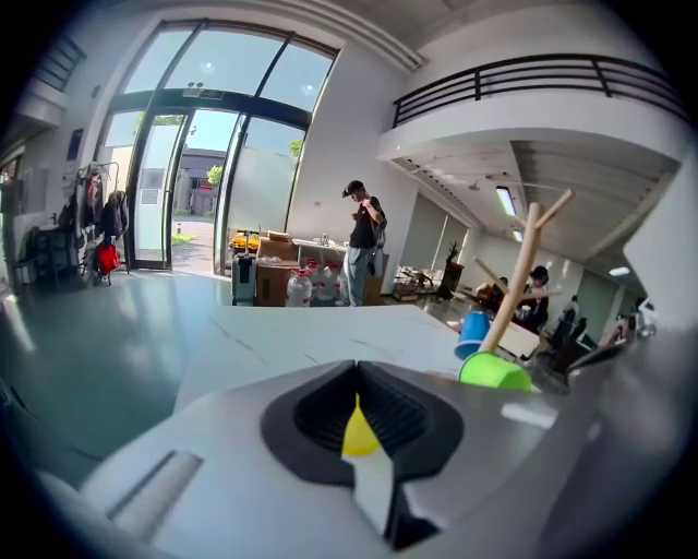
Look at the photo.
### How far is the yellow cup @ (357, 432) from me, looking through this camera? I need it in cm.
About 16 cm from the camera.

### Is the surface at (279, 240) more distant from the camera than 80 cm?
yes

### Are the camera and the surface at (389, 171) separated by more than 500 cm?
no

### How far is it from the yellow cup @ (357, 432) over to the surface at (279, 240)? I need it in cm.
Best guess: 220 cm.

